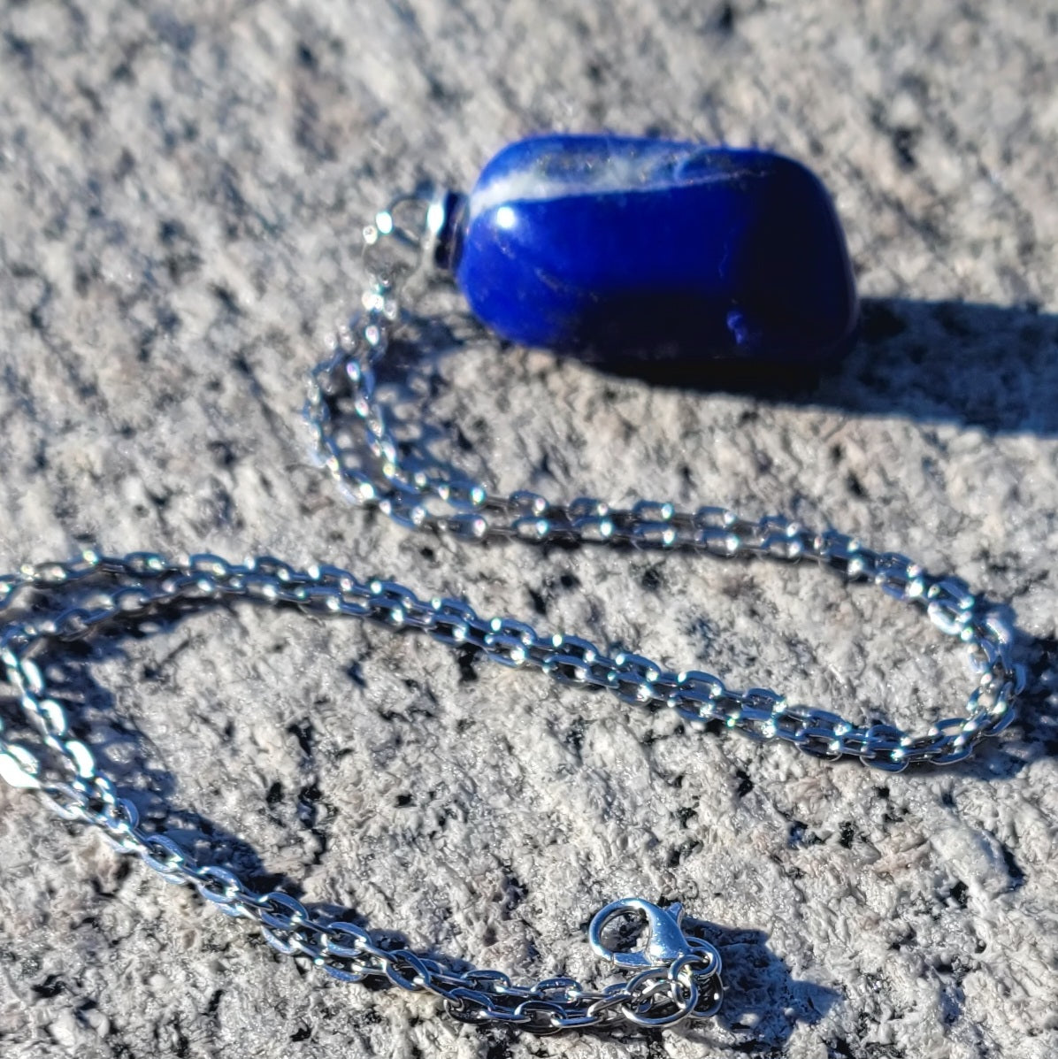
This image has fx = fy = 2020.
Operator: Guess the length of the lapis lazuli pendant at [656, 250]. Roughly is fine. Tell me briefly.
Robot: close to 3 centimetres
Operator: how far away is the lobster clasp at [656, 934] from the camera in this shot
Roughly is fine. Answer in a sentence.
Robot: It's about 15 centimetres away.
Operator: How far would I have to move to get from the lapis lazuli pendant at [656, 250] to the lobster clasp at [656, 934] in a straight line? Roughly is fine. Tell me briefly.
Robot: Approximately 5 centimetres.
